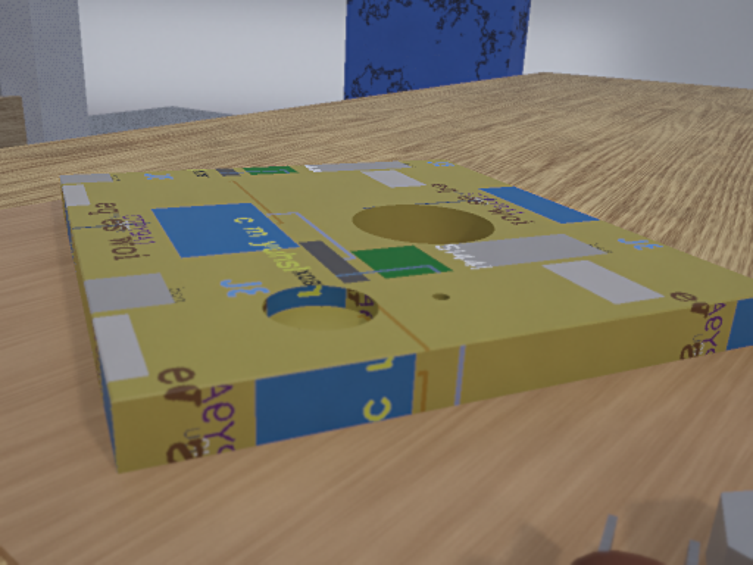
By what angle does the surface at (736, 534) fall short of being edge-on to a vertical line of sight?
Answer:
90°
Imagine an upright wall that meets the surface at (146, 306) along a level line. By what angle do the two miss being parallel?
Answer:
90°
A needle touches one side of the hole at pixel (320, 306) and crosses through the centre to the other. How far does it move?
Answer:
1.2 inches
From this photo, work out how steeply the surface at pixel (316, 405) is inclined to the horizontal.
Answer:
90°
